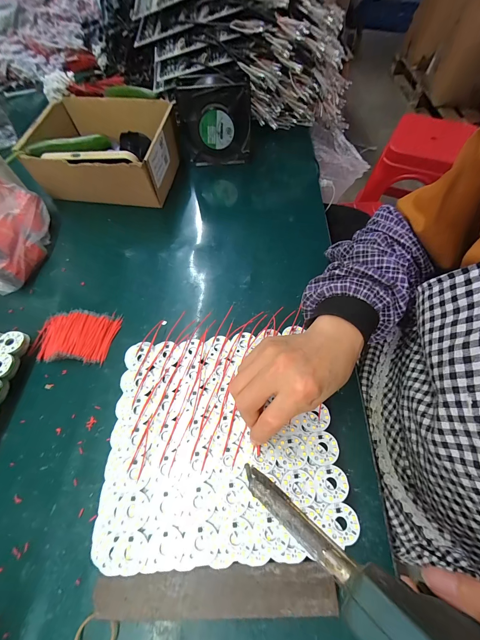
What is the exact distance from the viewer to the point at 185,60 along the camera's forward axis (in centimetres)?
49.1

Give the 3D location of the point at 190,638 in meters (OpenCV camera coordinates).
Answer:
(-0.041, 0.266, 0.202)

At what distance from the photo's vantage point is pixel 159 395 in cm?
28.9

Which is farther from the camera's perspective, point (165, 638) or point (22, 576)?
point (22, 576)

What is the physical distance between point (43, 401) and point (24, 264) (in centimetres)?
21.5

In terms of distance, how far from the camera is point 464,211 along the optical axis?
256 millimetres

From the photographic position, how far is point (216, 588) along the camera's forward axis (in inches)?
8.14

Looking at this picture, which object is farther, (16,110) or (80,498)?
(16,110)

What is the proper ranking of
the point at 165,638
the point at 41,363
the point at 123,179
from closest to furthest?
the point at 165,638
the point at 41,363
the point at 123,179

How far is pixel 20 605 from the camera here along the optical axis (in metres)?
0.22

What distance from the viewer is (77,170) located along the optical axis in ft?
1.40

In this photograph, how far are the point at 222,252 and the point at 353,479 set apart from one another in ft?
1.13

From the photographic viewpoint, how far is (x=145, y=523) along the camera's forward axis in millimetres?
229

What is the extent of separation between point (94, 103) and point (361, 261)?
543mm

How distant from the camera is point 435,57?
1.65 metres

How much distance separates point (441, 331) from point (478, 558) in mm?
197

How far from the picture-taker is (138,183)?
0.44 meters

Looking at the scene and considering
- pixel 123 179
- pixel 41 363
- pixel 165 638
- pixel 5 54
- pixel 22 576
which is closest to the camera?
pixel 165 638

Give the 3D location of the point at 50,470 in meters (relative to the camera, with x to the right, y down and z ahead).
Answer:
(-0.204, 0.164, 0.275)

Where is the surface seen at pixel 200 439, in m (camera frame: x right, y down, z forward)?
(-0.041, 0.124, 0.263)

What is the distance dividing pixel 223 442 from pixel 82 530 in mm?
160

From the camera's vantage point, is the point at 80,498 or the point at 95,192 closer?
the point at 80,498

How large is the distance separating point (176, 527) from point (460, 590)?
206 mm
